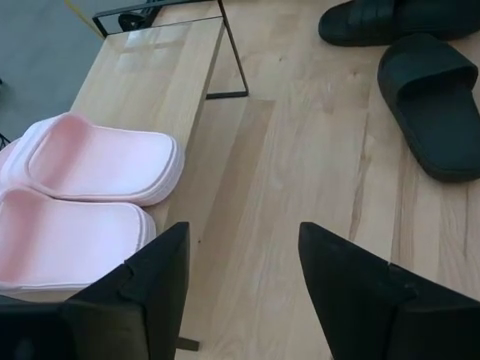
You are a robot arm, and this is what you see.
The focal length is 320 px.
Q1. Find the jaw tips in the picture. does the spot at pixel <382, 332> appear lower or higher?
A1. lower

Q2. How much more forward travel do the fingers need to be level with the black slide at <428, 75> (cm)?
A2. 32.8 cm

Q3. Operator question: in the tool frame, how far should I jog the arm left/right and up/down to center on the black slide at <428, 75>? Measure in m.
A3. 0.252 m to the right and 0.045 m up

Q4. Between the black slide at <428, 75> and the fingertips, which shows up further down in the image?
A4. the fingertips

